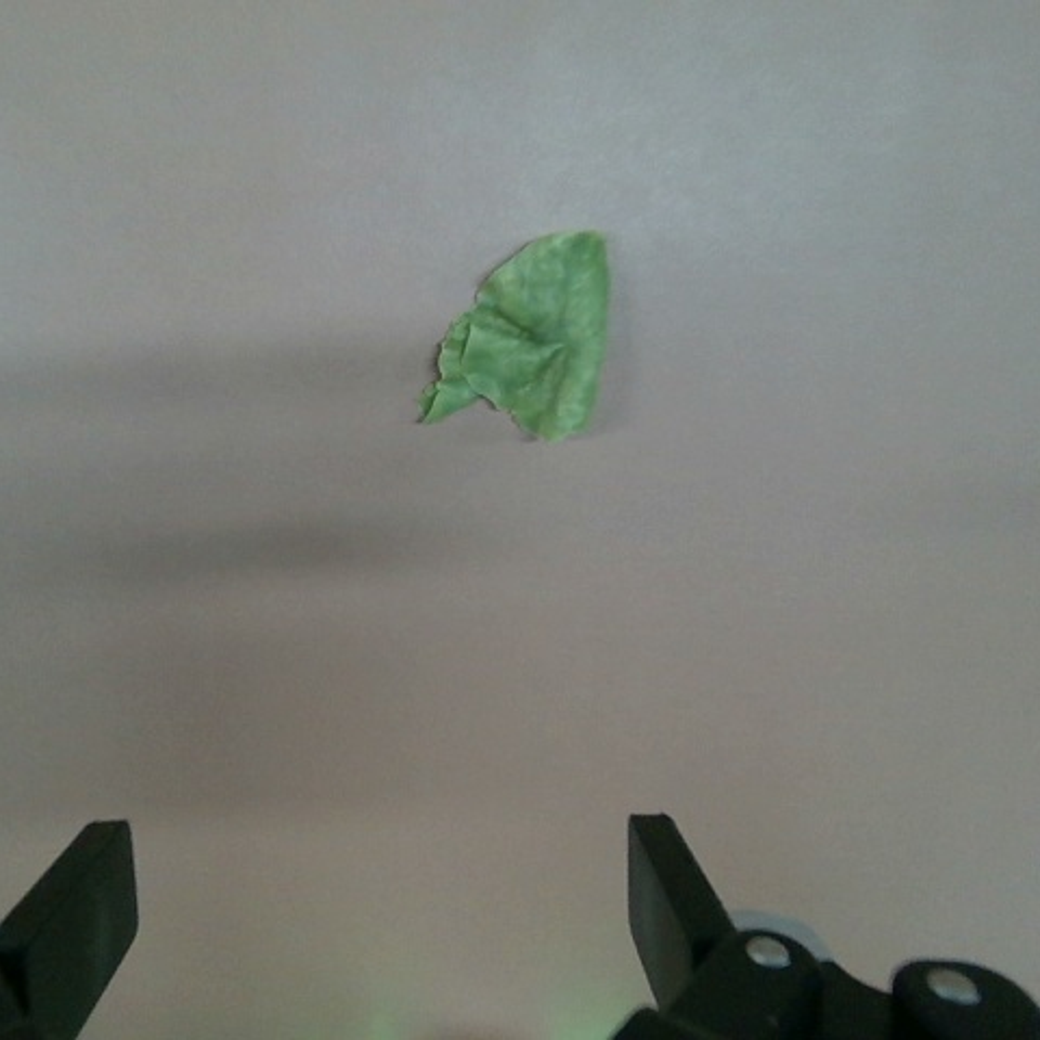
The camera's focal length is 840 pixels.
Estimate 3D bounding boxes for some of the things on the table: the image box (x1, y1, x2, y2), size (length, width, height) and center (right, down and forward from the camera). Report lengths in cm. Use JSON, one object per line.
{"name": "green leaf", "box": [420, 232, 609, 440], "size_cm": [11.3, 9.4, 2.5], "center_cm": [0.1, -10.4, 46.9]}

